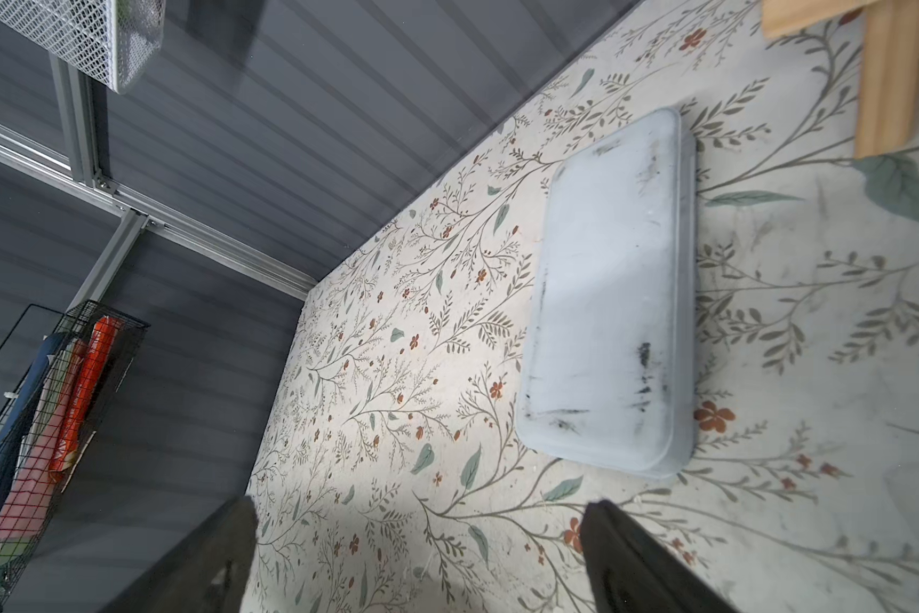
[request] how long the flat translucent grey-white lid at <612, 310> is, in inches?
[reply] 7.8 inches
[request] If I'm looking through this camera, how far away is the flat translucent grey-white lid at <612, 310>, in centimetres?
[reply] 19.5 centimetres
